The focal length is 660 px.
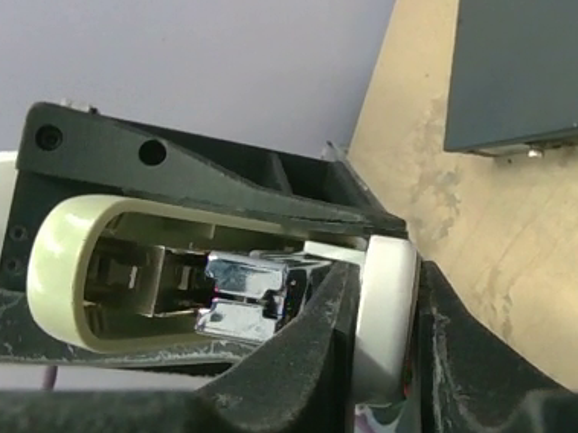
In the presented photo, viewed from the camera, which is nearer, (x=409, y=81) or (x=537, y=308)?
(x=537, y=308)

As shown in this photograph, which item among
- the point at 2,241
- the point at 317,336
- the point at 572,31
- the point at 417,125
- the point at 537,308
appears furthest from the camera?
the point at 417,125

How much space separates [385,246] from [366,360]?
20 millimetres

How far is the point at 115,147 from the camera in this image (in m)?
0.201

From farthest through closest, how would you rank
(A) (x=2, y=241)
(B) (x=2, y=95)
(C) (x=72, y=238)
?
1. (B) (x=2, y=95)
2. (A) (x=2, y=241)
3. (C) (x=72, y=238)

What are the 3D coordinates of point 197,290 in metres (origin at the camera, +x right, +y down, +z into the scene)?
(-0.024, 0.020, 0.186)

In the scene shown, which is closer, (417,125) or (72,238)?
(72,238)

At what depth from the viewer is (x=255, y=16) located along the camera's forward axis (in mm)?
715

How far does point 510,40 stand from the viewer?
421 mm

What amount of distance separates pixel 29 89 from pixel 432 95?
40.0 cm

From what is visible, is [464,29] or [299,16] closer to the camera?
[464,29]

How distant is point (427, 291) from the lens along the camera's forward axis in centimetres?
12.0

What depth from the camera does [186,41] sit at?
2.338ft

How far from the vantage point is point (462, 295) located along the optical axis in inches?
20.32

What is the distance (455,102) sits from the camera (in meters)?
0.476

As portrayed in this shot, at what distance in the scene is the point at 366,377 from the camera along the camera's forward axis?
0.373ft

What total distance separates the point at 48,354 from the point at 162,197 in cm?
5.7

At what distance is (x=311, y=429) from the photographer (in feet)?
0.222

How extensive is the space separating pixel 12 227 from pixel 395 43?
1.779 feet

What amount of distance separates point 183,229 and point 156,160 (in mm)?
29

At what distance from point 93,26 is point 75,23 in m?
0.017

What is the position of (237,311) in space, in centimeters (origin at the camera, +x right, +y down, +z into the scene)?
(-1.2, 2.4, 17.0)

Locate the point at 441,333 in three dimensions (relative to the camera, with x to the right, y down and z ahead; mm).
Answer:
(23, 17, 97)
